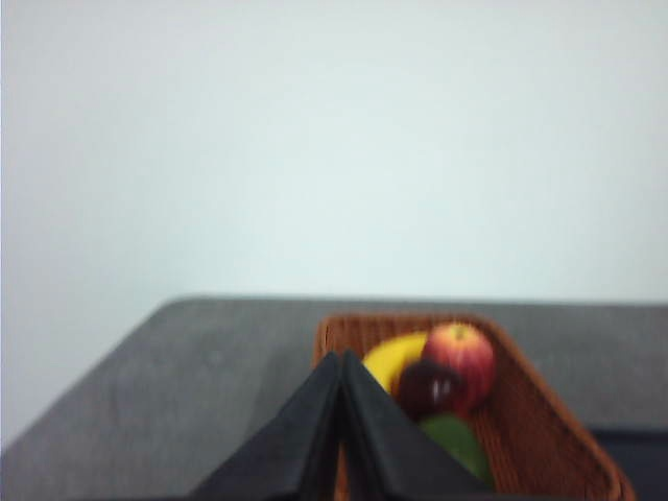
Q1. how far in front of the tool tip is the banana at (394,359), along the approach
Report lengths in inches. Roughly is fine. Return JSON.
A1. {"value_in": 10}

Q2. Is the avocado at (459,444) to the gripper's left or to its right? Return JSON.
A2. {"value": "right"}

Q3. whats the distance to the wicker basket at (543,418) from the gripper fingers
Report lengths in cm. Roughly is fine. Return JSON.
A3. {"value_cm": 29}

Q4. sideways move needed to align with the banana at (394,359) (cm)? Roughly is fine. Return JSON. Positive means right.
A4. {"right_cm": 5}

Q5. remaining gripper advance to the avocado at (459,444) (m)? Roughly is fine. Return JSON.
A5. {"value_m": 0.13}

